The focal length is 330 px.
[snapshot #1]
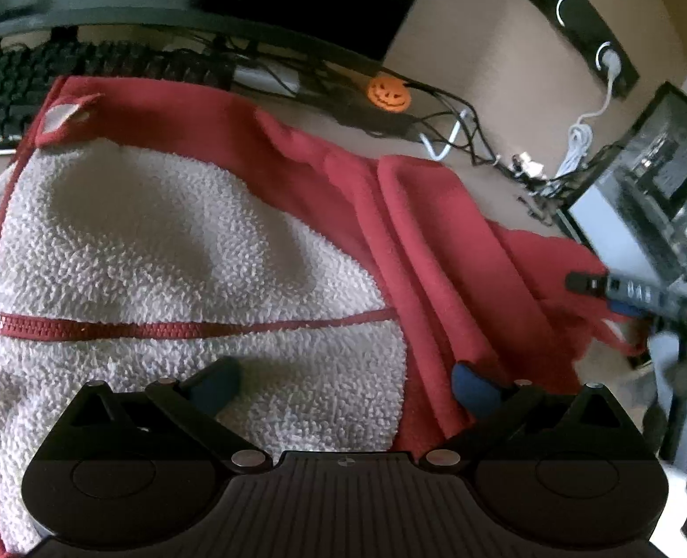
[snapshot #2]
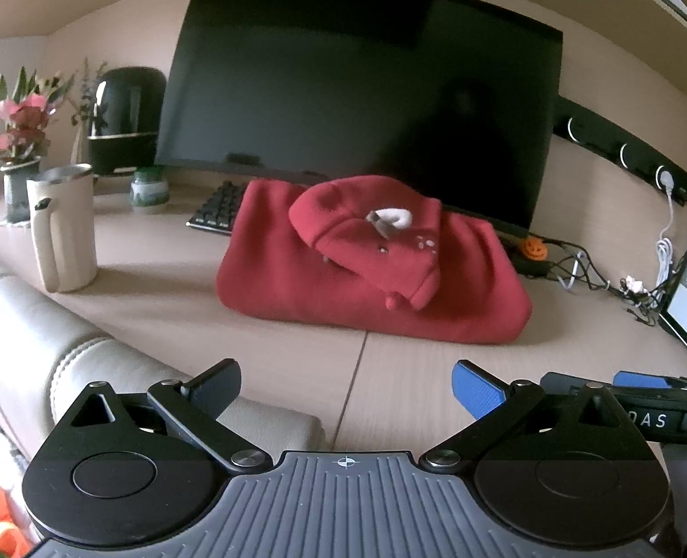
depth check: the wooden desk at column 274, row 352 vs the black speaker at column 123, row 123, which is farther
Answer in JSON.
{"result": "black speaker"}
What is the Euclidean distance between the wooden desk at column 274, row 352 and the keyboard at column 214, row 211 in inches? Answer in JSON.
{"result_in": 12.2}
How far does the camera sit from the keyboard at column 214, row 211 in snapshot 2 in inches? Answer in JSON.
{"result_in": 19.5}
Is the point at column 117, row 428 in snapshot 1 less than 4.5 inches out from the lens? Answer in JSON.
{"result": true}
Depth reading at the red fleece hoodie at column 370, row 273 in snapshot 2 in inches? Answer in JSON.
{"result_in": 12.0}
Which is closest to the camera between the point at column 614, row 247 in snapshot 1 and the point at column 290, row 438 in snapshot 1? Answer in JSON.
{"result": "point at column 290, row 438 in snapshot 1"}
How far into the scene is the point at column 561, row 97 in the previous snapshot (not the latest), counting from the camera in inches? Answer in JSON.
{"result_in": 17.1}
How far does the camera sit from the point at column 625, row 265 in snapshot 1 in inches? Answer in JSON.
{"result_in": 16.9}
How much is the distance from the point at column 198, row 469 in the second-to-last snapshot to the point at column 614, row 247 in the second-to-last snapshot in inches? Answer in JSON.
{"result_in": 26.1}
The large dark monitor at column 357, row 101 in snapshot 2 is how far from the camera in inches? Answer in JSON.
{"result_in": 18.7}
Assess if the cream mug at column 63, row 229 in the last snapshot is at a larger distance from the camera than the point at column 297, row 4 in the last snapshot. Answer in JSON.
{"result": false}
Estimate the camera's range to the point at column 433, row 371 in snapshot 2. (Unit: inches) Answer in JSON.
{"result_in": 11.6}
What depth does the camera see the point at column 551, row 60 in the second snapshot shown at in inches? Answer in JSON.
{"result_in": 15.4}
